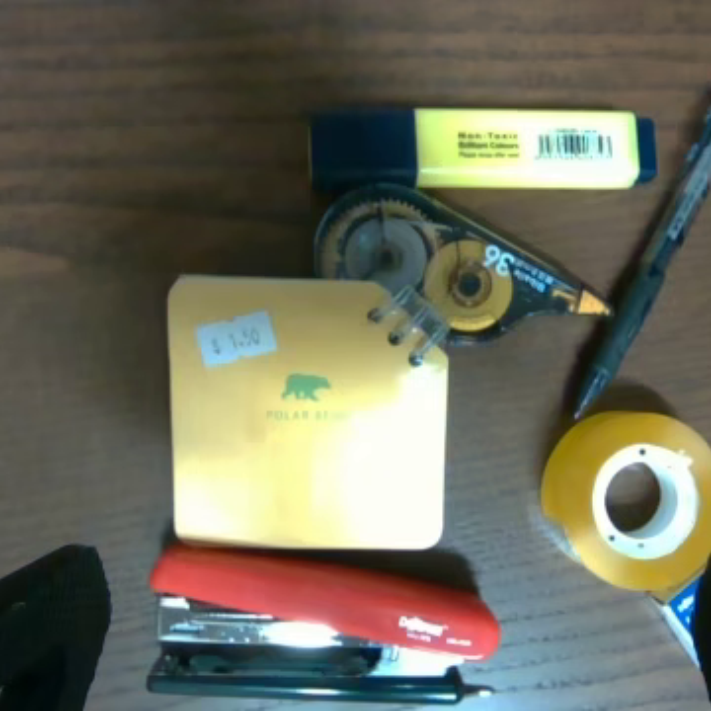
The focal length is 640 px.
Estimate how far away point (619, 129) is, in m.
0.209
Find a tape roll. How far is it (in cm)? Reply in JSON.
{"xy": [648, 559], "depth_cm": 19.9}
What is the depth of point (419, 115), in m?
0.201
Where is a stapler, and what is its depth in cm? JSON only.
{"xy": [283, 629], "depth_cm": 18.4}
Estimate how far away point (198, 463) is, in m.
0.185
